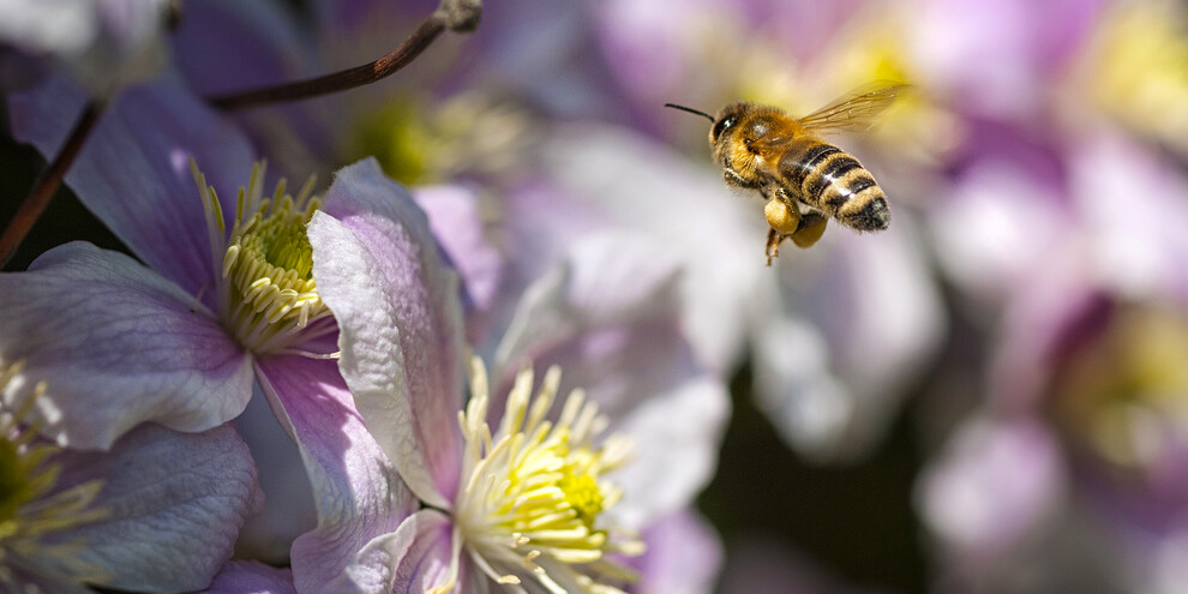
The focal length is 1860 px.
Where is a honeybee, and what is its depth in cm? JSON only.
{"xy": [802, 163], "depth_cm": 12.3}
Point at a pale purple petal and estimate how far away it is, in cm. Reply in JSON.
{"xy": [393, 323], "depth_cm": 10.7}
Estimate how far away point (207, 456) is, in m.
0.102
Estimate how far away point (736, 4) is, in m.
0.170
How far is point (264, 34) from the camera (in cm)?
13.7
